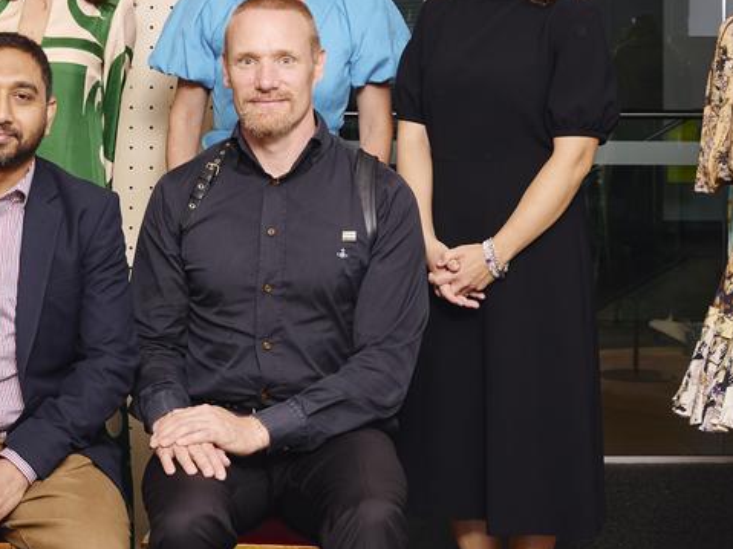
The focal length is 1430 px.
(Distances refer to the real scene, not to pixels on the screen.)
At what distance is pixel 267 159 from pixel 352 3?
27.7 inches

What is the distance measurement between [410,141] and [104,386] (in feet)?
3.24

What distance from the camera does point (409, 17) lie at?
5767mm

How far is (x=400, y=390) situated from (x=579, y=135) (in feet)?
2.62

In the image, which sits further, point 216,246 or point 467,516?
point 467,516

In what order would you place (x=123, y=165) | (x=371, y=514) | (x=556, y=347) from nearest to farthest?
(x=371, y=514) < (x=556, y=347) < (x=123, y=165)

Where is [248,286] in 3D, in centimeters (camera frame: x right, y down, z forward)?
(-23, 2, 274)

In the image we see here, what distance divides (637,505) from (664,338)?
1.22 meters

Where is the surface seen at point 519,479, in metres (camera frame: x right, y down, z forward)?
(0.33, 0.45, 3.24)

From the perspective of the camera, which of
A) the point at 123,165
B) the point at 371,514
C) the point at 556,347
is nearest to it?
the point at 371,514

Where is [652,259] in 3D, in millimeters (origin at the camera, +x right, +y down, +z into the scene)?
(1159, -63, 6099)

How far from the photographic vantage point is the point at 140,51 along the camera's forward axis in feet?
12.6

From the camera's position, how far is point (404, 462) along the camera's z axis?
330 cm

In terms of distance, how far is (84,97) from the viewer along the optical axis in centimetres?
333

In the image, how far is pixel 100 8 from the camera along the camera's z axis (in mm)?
3348

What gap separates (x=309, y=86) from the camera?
279cm

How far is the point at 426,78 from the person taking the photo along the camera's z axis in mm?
3259

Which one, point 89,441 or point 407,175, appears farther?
point 407,175

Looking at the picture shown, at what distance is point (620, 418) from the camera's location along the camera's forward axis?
6.18 meters

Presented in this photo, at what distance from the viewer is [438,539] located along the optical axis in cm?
456

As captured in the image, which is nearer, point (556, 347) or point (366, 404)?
point (366, 404)

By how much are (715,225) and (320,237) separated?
3687mm

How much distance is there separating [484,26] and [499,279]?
1.83 ft
